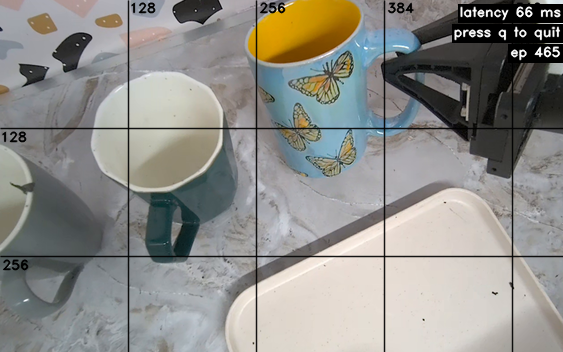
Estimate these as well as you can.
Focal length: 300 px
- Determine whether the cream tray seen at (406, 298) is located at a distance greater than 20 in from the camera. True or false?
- false
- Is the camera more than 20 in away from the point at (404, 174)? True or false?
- false
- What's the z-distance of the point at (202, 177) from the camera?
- 7.7 in
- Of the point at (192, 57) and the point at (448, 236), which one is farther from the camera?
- the point at (192, 57)
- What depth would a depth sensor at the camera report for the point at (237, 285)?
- 10.7 in
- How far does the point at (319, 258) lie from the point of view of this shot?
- 10.8 in
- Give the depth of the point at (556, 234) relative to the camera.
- 11.2 in
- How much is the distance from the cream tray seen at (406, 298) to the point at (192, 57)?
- 13.2 in
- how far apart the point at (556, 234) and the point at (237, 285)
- 12.5 in
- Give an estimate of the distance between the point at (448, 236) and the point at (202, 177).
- 9.3 in
